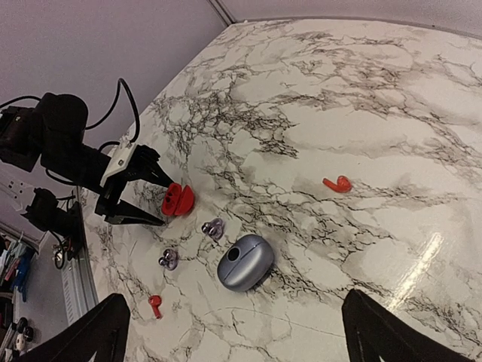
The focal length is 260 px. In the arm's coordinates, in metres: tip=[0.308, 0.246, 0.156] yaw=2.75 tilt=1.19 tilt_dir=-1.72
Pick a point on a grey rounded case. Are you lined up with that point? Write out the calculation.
Grey rounded case: pixel (248, 259)
Where the gripper would land if lowered vertically: (323, 327)
Error right in the image ≈ -0.057 m
Error up in the image ≈ 0.072 m
Image right, in the arm's axes = (cos(yaw), sin(yaw)) = (cos(2.75), sin(2.75)) = (-0.924, 0.382)
Image up, in the arm's axes = (-sin(yaw), cos(yaw)) = (-0.382, -0.924)
Move = error right × image right + error up × image up = -0.057 × (-0.924, 0.382) + 0.072 × (-0.382, -0.924) = (0.025, -0.088) m
Target = tip + move = (0.308, 0.246) + (0.025, -0.088) = (0.333, 0.158) m
Distance to move = √(0.025² + (-0.088)²) = 0.091 m
Lined up (within 0.02 m)? 0.091 ≥ 0.02, so no
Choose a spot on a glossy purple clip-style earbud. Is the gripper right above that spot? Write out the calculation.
Glossy purple clip-style earbud: pixel (213, 229)
Where the gripper would land if lowered vertically: (323, 327)
Error right in the image ≈ -0.115 m
Error up in the image ≈ 0.129 m
Image right, in the arm's axes = (cos(yaw), sin(yaw)) = (cos(2.75), sin(2.75)) = (-0.924, 0.382)
Image up, in the arm's axes = (-sin(yaw), cos(yaw)) = (-0.382, -0.924)
Move = error right × image right + error up × image up = -0.115 × (-0.924, 0.382) + 0.129 × (-0.382, -0.924) = (0.057, -0.163) m
Target = tip + move = (0.308, 0.246) + (0.057, -0.163) = (0.365, 0.083) m
Distance to move = √(0.057² + (-0.163)²) = 0.173 m
Lined up (within 0.02 m)? 0.173 ≥ 0.02, so no
